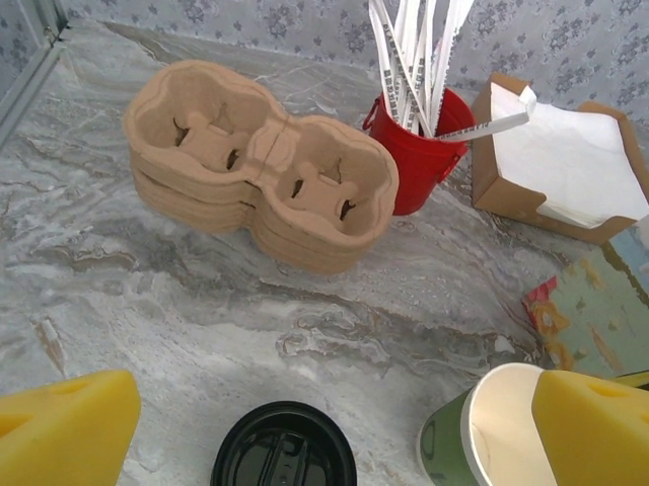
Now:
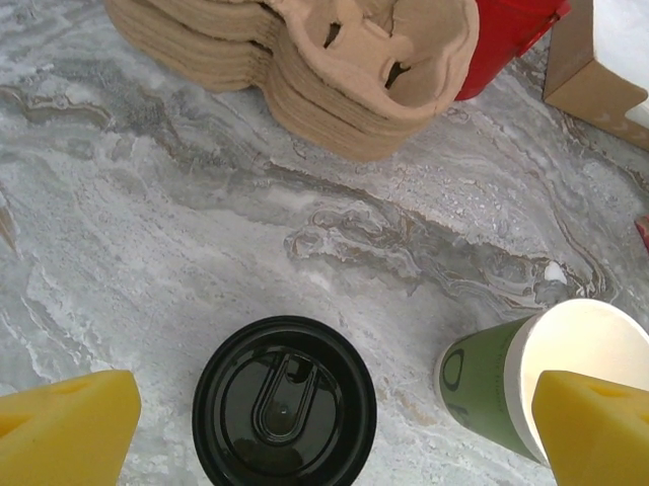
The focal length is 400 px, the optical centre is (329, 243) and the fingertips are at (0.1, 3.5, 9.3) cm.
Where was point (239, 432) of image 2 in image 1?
out of view
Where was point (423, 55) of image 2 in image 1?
[363, 196]
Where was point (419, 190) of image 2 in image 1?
[381, 290]
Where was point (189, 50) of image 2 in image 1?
[195, 211]
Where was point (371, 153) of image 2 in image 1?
[335, 268]
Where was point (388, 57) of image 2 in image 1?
[340, 198]
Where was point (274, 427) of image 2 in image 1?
out of view
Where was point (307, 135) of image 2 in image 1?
[286, 260]
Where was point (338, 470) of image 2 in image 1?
out of view
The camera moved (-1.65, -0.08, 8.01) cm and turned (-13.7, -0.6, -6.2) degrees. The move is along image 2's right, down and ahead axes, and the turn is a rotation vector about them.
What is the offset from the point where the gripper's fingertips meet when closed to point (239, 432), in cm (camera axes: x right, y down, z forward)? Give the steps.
In image 1: out of view, so can't triangulate
Depth ~ 19.7 cm
Right of the camera = (x - centre x) * depth / focal length = (239 - 329) * 19.7 / 400 = -4.4 cm
Down from the camera = (y - centre y) * depth / focal length = (432 - 243) * 19.7 / 400 = 9.3 cm
From the fingertips = (right, down, depth) - fingertips = (-4.4, 9.3, 19.7) - (0.1, 3.5, 9.3) = (-4.5, 5.8, 10.4) cm
Between the fingers? no
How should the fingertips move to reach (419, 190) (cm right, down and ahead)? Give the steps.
In image 1: (381, 290)
Lens distortion: small
With the camera's turn undone = (381, 290) rotated by (13.7, 0.6, 6.2) degrees = (385, 200)
Disparity in x = 385 - 419 = -34 px
Pixels from centre = 385 - 329 = 56 px
Depth = (focal length * move right - pixels from centre * move ahead) / disparity = (400 * (-1.65) - 56 * 8.01) / (-34) = (-660 - 448.56) / (-34) = -1108.56 / (-34) = 32.6 cm
Right of the camera = (x - centre x) * depth / focal length = (419 - 329) * 32.6 / 400 = 7.3 cm
Down from the camera = (y - centre y) * depth / focal length = (190 - 243) * 32.6 / 400 = -4.3 cm
From the fingertips = (right, down, depth) - fingertips = (7.3, -4.3, 32.6) - (0.1, 3.5, 9.3) = (7.2, -7.8, 23.3) cm
Between the fingers? no
